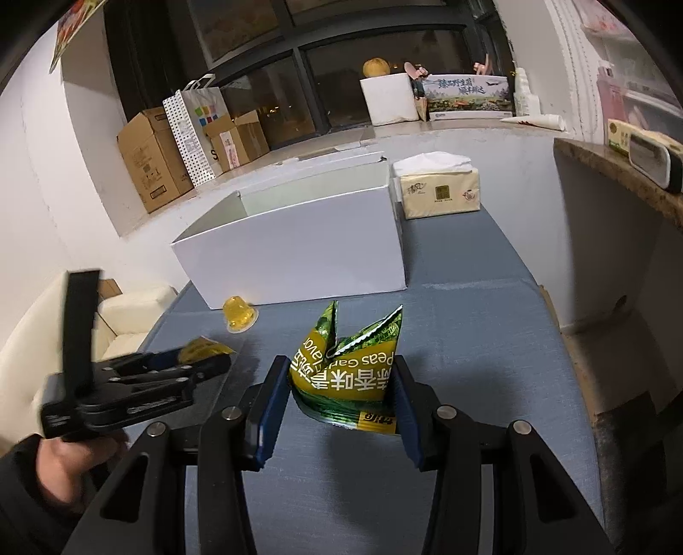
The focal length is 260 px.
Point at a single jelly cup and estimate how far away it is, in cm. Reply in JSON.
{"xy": [239, 315], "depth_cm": 30.6}
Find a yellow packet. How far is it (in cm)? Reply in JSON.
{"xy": [200, 349], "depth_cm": 22.8}
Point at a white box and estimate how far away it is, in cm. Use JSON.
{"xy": [294, 251], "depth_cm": 27.3}
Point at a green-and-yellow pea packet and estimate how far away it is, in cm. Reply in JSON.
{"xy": [345, 362], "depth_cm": 10.4}
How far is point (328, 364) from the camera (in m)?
0.106
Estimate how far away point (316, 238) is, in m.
0.259
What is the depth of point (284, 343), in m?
0.273
